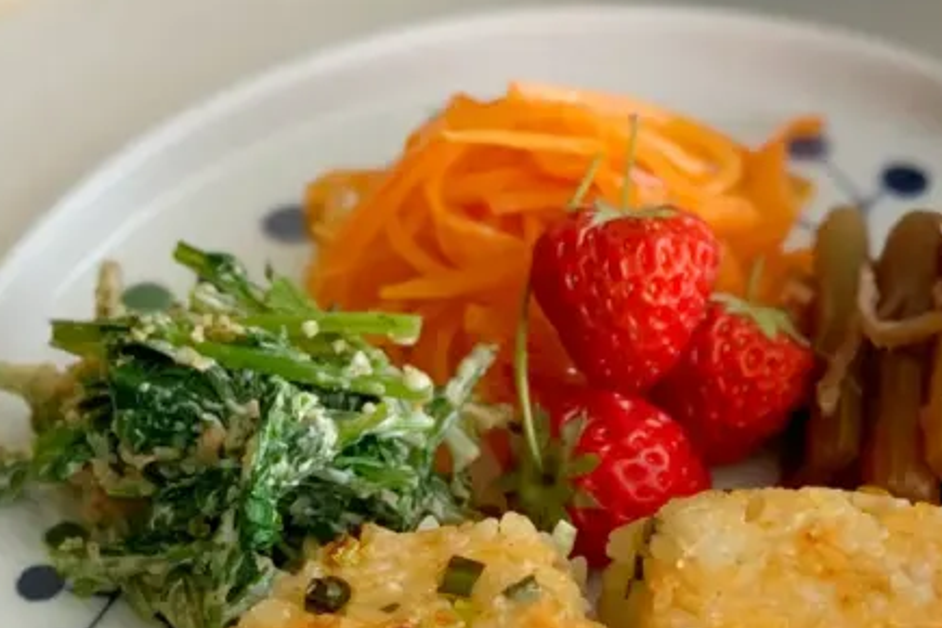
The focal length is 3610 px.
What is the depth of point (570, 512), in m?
0.52
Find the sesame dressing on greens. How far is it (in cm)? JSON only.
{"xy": [226, 440], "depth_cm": 50.6}
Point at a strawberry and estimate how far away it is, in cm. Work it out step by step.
Position in the image: (603, 466)
Endpoints: (507, 483), (696, 451)
Size in pixels = sqrt((696 - 507)^2 + (483 - 451)^2) = 192 px
Actual size: about 2.7 cm
Depth = focal length * actual size / size in pixels = 3610 * 2.7 / 192 = 50.8 cm
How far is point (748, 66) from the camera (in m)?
0.59
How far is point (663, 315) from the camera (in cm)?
51.8
